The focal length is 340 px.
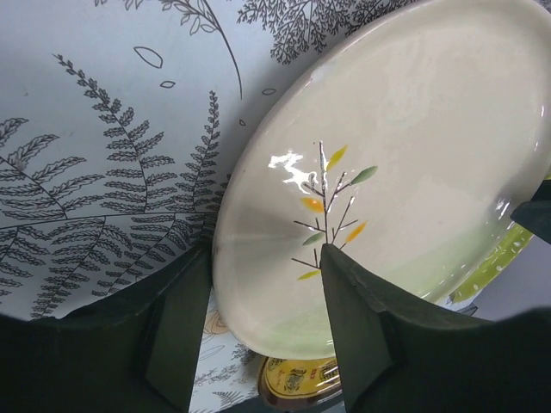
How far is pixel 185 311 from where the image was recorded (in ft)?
0.340

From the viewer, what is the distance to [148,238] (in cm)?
13.0

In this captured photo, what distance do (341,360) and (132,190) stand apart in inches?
3.49

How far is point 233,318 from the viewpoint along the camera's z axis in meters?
0.167

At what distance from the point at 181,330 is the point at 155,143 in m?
0.059

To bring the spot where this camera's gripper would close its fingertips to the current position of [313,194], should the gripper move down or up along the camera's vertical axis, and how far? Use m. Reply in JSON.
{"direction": "up", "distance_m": 0.025}

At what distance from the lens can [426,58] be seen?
132mm

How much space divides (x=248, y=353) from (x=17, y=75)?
208mm

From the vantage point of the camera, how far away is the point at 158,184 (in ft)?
0.390

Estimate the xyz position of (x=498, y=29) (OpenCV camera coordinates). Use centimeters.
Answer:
(9.4, -7.4, 13.6)

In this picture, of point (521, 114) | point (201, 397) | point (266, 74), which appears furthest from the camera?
point (201, 397)

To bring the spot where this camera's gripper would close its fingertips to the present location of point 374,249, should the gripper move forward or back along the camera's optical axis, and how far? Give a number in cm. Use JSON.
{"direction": "forward", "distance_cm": 4.2}

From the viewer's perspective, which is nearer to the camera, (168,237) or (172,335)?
(172,335)

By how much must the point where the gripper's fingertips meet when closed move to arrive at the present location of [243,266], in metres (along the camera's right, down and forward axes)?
(-0.010, 0.007, 0.003)

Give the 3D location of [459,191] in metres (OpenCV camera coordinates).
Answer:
(0.111, -0.011, 0.195)

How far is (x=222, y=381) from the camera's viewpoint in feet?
0.776

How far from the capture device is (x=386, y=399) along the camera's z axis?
0.236 ft

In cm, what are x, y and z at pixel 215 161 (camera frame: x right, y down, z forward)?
(-2.0, -1.8, 12.7)

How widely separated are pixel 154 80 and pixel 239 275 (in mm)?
91

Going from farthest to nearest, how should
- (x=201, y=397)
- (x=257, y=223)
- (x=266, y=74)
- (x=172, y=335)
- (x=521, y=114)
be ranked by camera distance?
(x=201, y=397) → (x=521, y=114) → (x=257, y=223) → (x=266, y=74) → (x=172, y=335)

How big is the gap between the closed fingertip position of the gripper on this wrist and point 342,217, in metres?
0.042

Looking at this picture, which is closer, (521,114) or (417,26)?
(417,26)

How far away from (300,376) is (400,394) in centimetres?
24.9

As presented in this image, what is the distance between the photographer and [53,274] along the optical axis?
0.116 m

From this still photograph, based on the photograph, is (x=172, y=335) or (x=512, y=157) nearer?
(x=172, y=335)

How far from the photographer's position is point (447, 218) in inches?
8.13

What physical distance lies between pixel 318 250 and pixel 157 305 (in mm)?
104
